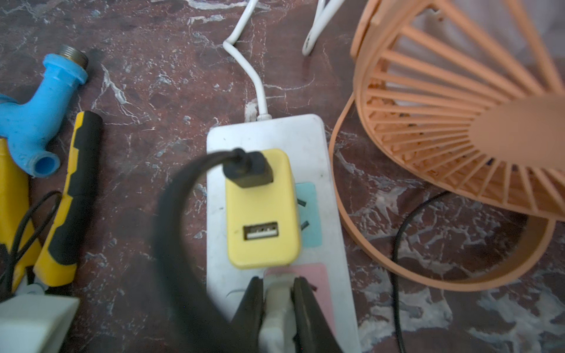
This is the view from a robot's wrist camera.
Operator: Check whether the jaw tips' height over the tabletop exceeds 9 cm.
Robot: nope
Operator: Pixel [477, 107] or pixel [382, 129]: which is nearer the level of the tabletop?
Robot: It's pixel [382, 129].
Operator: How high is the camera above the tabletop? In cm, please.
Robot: The camera is at 14.7 cm.
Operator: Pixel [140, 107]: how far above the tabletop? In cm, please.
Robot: Its height is 0.0 cm.
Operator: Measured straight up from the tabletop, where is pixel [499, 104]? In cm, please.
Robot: It's 7.7 cm up.
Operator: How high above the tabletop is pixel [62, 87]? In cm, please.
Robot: Its height is 1.6 cm.
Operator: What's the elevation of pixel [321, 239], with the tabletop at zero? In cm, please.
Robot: Its height is 3.0 cm.
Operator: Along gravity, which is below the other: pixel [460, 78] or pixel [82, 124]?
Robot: Pixel [82, 124] is lower.
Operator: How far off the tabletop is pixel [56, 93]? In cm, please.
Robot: Its height is 1.8 cm.
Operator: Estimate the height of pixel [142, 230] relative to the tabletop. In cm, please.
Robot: It's 0.0 cm up.
